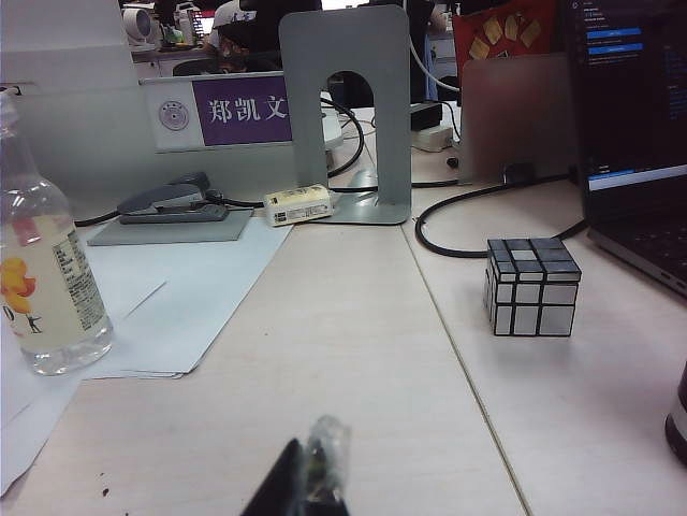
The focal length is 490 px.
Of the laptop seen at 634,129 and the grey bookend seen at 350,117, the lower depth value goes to the laptop.
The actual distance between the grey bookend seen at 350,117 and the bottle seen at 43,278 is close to 0.657 metres.
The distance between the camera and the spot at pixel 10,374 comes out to 0.379 metres.
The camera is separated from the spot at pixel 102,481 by 0.286 metres.
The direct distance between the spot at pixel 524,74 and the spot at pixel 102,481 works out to 0.621 metres.
